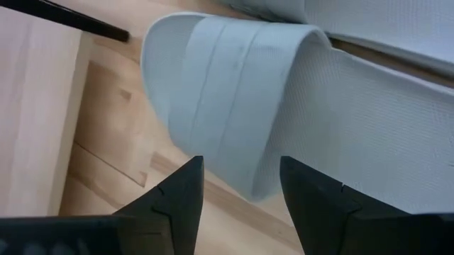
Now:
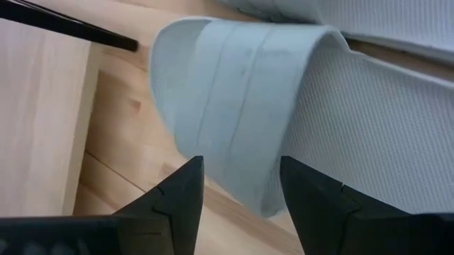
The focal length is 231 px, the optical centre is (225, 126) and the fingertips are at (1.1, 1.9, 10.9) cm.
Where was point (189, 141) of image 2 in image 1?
[183, 134]
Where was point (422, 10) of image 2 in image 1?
[396, 15]
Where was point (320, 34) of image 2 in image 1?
[305, 32]
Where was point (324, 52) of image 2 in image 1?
[309, 49]
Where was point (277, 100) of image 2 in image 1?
[266, 94]
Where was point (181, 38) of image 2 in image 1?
[175, 32]
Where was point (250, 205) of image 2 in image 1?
[242, 191]
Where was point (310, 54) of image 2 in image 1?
[296, 50]
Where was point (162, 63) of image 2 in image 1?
[156, 55]
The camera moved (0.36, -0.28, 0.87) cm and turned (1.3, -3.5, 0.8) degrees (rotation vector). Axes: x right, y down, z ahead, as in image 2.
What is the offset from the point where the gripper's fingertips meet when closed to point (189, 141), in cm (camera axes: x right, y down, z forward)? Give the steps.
Same point in image 1: (183, 134)
Lens distortion: small
With the camera's turn undone = (183, 134) rotated by (-1.3, 3.5, -0.8) degrees = (198, 140)
Disparity in x = 198 - 189 = 9 px, too small to triangulate
Estimated depth ≈ 13.9 cm
Right of the camera = (x - centre x) × depth / focal length = (189 - 225) × 13.9 / 231 = -2.2 cm
Down from the camera = (y - centre y) × depth / focal length = (141 - 126) × 13.9 / 231 = 0.9 cm
Offset = (right, down, depth) - fingertips = (-2.2, 0.9, 13.9) - (1.1, 1.9, 10.9) = (-3.3, -1.0, 3.0) cm
Between the fingers? no
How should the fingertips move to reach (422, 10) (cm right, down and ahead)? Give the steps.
Same point in image 1: (396, 15)
Lens distortion: small
With the camera's turn undone = (396, 15) rotated by (-1.3, 3.5, -0.8) degrees = (415, 14)
Disparity in x = 415 - 422 = -7 px, too small to triangulate
Estimated depth ≈ 10.3 cm
Right of the camera = (x - centre x) × depth / focal length = (422 - 225) × 10.3 / 231 = 8.8 cm
Down from the camera = (y - centre y) × depth / focal length = (10 - 126) × 10.3 / 231 = -5.2 cm
Offset = (right, down, depth) - fingertips = (8.8, -5.2, 10.3) - (1.1, 1.9, 10.9) = (7.7, -7.1, -0.6) cm
Between the fingers? no
